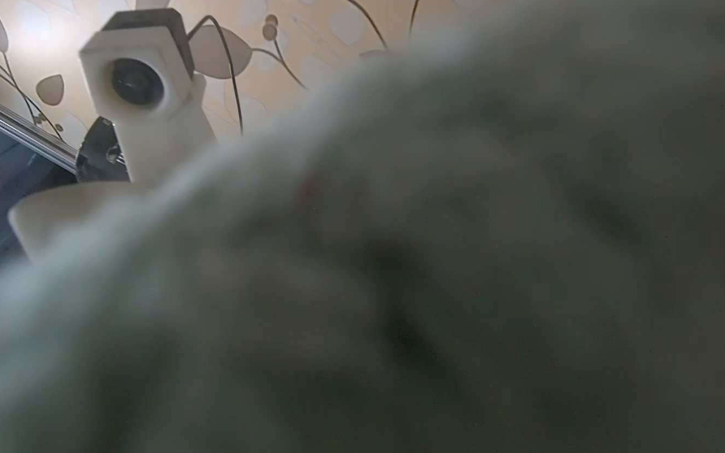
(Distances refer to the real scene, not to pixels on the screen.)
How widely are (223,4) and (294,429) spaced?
2.474 feet

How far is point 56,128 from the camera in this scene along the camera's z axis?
0.793 m

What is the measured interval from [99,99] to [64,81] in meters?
0.809

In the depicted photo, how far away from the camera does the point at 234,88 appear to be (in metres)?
0.731

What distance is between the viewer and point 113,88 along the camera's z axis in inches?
6.34

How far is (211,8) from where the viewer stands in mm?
635

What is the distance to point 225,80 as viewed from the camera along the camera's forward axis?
2.363 ft

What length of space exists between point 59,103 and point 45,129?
0.096 m

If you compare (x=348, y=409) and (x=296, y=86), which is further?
(x=296, y=86)

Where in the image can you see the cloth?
(423, 289)

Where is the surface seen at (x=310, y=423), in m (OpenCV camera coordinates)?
(-0.008, 0.028, 0.059)

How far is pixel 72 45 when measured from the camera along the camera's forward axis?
67.5 centimetres

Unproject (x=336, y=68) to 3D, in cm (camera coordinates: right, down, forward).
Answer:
(-5.4, -29.5, 70.2)

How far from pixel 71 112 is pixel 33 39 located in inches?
6.08

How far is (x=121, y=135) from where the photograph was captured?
0.569 feet

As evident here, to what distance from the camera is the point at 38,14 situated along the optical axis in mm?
638

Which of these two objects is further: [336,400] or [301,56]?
[301,56]
